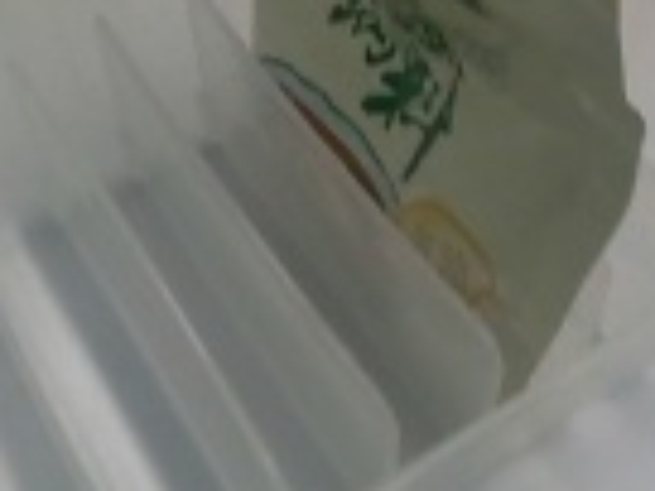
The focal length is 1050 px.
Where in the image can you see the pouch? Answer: (435, 84)
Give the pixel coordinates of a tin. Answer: No tin visible
